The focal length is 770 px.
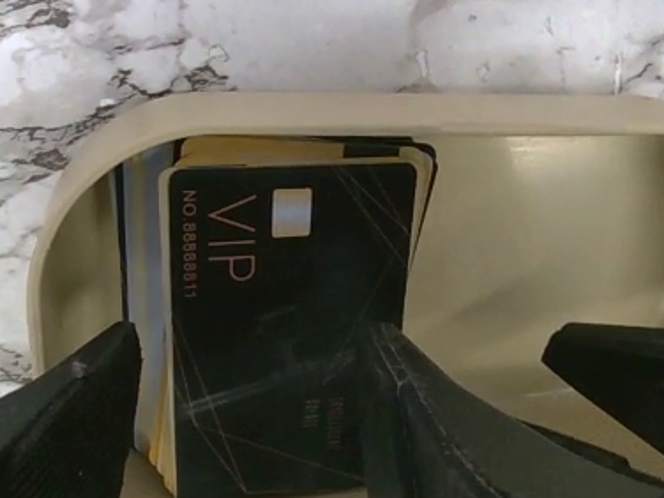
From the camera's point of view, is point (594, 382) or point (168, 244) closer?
point (168, 244)

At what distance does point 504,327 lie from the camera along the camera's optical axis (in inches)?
9.20

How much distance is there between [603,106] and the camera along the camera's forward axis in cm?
18.5

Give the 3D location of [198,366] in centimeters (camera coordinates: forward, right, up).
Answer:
(17.2, -3.0, -2.7)

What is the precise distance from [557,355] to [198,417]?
0.298 feet

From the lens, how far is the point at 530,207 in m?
0.22

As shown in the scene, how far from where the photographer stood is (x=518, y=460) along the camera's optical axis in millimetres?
82

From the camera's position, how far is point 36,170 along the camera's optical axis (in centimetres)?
17.9

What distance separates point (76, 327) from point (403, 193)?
8.2cm

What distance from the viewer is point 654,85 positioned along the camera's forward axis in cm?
21.7

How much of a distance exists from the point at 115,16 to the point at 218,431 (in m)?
0.10

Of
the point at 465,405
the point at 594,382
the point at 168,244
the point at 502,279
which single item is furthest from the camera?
the point at 502,279

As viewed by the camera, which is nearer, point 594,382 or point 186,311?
point 186,311

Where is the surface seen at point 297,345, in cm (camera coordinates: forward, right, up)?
(17.7, -0.8, -2.2)

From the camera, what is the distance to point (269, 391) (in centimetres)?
17.9

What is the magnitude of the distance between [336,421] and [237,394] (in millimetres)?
27

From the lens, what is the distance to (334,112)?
6.50 inches

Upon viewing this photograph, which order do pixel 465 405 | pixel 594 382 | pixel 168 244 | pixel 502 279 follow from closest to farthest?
pixel 465 405, pixel 168 244, pixel 594 382, pixel 502 279

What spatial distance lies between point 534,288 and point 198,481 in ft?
0.37

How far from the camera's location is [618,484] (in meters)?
0.07

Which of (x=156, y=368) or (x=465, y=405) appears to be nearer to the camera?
(x=465, y=405)

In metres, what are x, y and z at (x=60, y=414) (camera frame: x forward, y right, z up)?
(0.094, -0.034, -0.021)

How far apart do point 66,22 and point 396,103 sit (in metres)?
0.08
